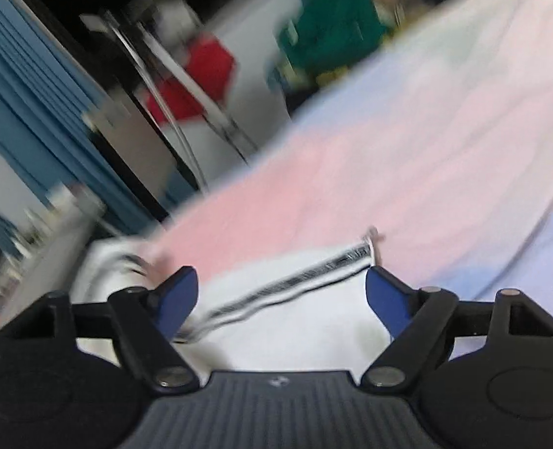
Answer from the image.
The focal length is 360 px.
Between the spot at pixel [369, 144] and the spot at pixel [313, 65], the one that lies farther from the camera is the spot at pixel [313, 65].
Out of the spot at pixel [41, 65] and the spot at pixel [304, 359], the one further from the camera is the spot at pixel [41, 65].
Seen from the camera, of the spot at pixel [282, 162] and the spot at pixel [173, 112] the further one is the spot at pixel [173, 112].
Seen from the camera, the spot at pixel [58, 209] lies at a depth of 179.1 centimetres.
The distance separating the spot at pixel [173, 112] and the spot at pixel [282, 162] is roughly 91.7 centimetres.
